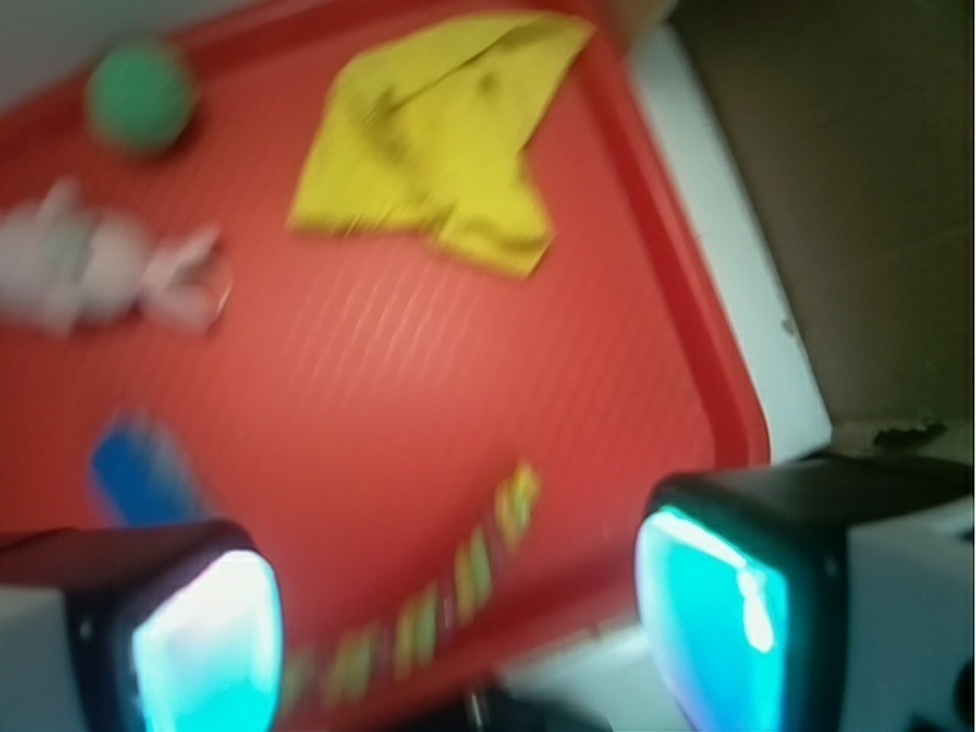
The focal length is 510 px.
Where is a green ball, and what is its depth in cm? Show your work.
Position in the image: (141, 98)
Endpoints: (93, 72), (188, 120)
Size in pixels = sqrt((188 - 93)**2 + (120 - 72)**2) = 106 px
Actual size ~ 4.1 cm
Distance = focal length * actual size / size in pixels = 510 * 4.1 / 106 = 19.7 cm
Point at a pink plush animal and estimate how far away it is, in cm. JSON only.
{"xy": [77, 266], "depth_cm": 18.6}
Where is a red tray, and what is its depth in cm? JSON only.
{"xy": [374, 377], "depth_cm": 22.0}
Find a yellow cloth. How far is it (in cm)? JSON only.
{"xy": [435, 110], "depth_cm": 21.5}
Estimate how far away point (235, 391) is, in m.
0.215
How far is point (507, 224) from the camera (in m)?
0.206
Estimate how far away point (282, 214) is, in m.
0.221
